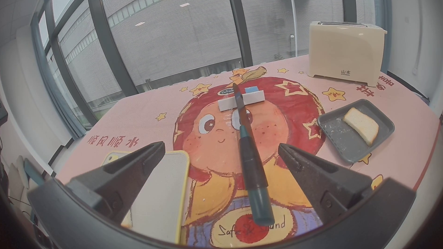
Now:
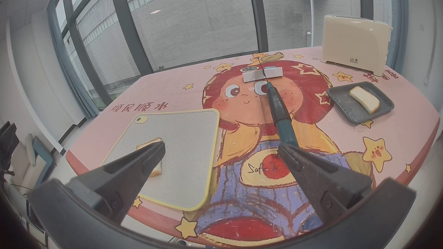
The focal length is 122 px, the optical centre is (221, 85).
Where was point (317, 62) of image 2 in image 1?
[304, 76]
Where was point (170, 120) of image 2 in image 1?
hidden
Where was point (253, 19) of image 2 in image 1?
[234, 28]
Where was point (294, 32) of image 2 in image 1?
[277, 39]
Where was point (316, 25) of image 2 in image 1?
[299, 28]
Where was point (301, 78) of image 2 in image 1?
[286, 101]
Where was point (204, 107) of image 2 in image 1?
[174, 147]
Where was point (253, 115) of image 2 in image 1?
[228, 159]
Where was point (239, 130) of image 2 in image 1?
[211, 181]
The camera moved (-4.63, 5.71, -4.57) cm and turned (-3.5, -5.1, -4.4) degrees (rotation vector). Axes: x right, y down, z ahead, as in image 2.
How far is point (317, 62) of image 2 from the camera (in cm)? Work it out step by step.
Match in image 1: (304, 76)
Lens distortion: too large to triangulate
Depth ≈ 36.1 cm
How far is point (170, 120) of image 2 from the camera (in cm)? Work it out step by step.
Match in image 1: hidden, so can't triangulate
Depth ≈ 27.8 cm
